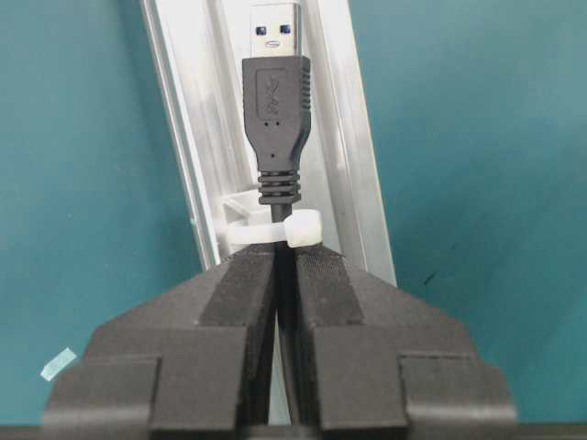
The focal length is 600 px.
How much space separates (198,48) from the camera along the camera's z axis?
0.581 ft

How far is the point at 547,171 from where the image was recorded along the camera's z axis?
251 millimetres

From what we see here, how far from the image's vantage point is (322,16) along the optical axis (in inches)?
7.42

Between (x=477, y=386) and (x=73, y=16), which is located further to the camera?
(x=73, y=16)

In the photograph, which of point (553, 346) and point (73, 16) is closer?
point (73, 16)

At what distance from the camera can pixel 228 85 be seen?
0.596 feet

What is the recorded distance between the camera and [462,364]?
8.0cm

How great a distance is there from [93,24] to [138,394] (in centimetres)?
14.0

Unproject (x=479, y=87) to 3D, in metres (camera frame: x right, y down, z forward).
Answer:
(0.074, -0.055, 0.233)

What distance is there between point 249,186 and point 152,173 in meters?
0.034

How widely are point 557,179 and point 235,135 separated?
148 millimetres

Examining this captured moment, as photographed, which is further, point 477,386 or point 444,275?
point 444,275

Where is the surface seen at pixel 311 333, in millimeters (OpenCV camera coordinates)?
(3, 16, 89)

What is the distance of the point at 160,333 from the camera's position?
0.090m

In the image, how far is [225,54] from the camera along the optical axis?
0.589 feet

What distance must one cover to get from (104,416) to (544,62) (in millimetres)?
228

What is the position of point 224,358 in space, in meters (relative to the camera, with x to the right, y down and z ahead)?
(-0.010, 0.019, 0.087)

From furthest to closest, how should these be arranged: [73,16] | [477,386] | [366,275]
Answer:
1. [73,16]
2. [366,275]
3. [477,386]

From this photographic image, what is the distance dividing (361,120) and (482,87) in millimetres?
65

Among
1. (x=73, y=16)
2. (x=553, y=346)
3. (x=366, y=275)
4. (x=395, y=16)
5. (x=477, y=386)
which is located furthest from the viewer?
(x=553, y=346)

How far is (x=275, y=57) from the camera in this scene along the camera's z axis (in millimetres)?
121

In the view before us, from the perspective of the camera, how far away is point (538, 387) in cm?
26.4
